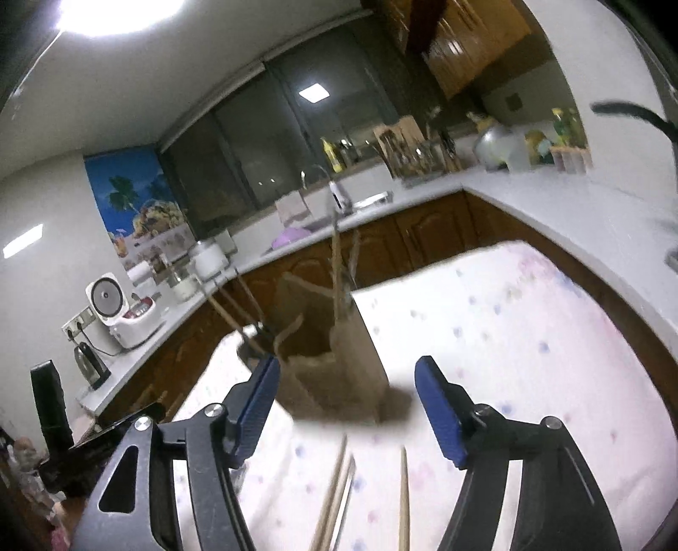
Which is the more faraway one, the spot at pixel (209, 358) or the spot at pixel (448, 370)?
The spot at pixel (209, 358)
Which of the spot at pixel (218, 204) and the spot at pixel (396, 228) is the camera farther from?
The spot at pixel (218, 204)
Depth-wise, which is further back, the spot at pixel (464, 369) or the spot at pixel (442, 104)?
The spot at pixel (442, 104)
